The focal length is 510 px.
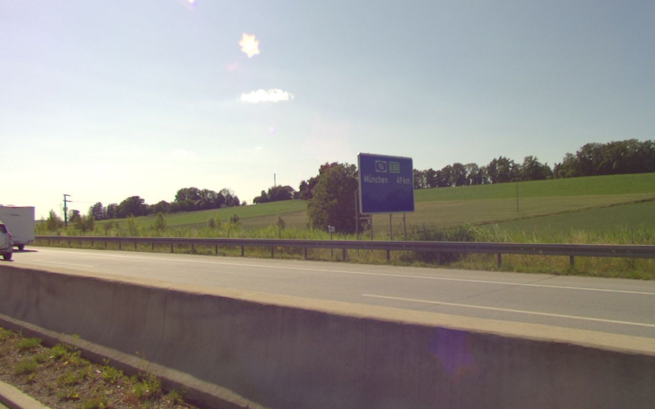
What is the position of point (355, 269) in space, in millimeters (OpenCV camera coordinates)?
(856, 1970, 15713)

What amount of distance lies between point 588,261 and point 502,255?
2725mm

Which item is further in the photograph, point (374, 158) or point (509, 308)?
point (374, 158)

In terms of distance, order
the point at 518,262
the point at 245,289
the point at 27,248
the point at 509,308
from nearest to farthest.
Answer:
1. the point at 509,308
2. the point at 245,289
3. the point at 518,262
4. the point at 27,248

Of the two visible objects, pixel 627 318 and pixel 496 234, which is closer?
pixel 627 318

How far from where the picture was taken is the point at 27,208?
30028 millimetres

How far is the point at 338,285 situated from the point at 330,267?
5.52 m

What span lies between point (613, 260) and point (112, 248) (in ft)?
89.5

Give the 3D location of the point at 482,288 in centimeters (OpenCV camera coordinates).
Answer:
(322, 169, 1052)

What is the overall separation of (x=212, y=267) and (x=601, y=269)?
12053 millimetres

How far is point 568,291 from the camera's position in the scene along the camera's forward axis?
997 centimetres

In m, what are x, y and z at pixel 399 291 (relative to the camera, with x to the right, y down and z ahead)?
(1.42, 1.68, 10.02)

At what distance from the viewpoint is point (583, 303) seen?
841 cm

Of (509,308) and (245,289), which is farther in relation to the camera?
(245,289)

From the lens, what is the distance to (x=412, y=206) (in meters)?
22.7

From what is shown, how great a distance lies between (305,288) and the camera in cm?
1102

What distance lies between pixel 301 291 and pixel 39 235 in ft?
44.2

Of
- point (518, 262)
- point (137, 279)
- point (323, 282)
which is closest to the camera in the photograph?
point (323, 282)

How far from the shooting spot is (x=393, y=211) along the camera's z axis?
859 inches

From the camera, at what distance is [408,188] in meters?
22.5

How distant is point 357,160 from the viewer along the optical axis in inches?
785

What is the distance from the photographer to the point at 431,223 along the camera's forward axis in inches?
726

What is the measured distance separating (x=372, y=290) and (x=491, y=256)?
781cm
